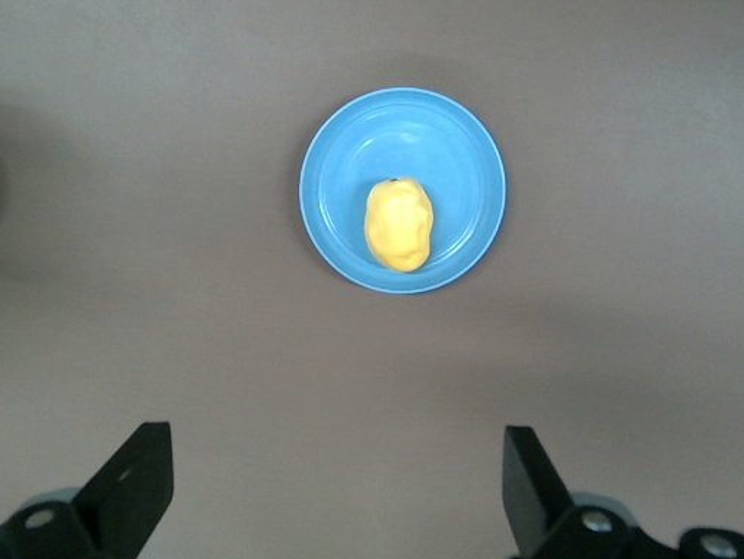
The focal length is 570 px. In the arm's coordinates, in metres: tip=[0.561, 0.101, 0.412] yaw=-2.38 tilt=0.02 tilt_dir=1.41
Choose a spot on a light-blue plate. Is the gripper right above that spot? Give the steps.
Light-blue plate: pixel (400, 132)
Going straight down, the gripper lands at: (371, 245)
Error right in the image ≈ 0.029 m
Error up in the image ≈ 0.107 m
Image right, in the arm's axes = (cos(yaw), sin(yaw)) = (cos(-2.38), sin(-2.38)) = (-0.724, -0.690)
Image up, in the arm's axes = (-sin(yaw), cos(yaw)) = (0.690, -0.724)
Move = error right × image right + error up × image up = 0.029 × (-0.724, -0.690) + 0.107 × (0.690, -0.724) = (0.053, -0.097) m
Target = tip + move = (0.561, 0.101) + (0.053, -0.097) = (0.614, 0.004) m
Distance to move = √(0.053² + (-0.097)²) = 0.111 m
Lined up (within 0.02 m)? 0.111 ≥ 0.02, so no
